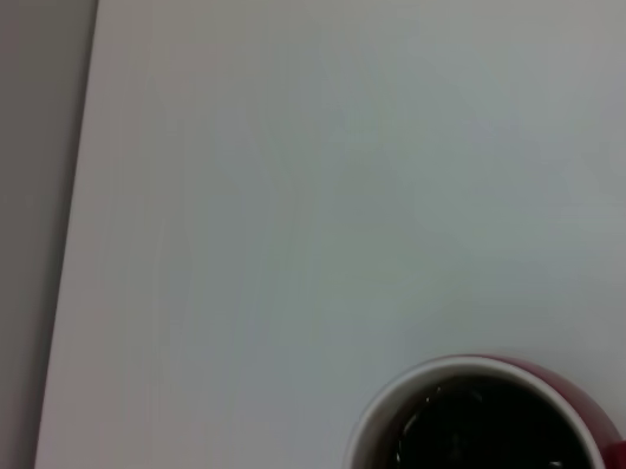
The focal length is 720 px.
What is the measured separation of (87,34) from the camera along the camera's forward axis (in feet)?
1.481

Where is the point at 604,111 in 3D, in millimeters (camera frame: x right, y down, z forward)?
(122, -51, 306)

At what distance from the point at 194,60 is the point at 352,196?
5.12 inches

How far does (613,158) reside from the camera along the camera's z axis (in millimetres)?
298

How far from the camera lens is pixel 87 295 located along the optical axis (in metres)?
0.381

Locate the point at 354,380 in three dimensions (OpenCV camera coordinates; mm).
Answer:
(18, 64, 312)

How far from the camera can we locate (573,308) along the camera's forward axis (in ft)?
0.942

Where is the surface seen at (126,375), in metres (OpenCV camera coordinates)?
(-0.092, 0.070, 0.357)

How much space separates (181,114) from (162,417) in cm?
16.1

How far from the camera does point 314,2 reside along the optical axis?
1.250 ft

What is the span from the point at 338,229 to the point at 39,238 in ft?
0.588

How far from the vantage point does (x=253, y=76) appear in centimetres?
38.2

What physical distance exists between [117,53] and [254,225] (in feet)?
0.486

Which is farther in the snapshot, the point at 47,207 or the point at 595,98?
the point at 47,207

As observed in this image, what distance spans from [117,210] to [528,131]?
0.215m

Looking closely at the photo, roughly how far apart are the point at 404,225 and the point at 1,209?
0.710ft

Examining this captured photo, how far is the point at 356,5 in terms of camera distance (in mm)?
370

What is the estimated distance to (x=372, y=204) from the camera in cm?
33.4

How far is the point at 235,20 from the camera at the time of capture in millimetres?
398

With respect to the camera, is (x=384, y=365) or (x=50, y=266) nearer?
(x=384, y=365)

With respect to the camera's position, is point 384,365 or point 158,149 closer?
point 384,365
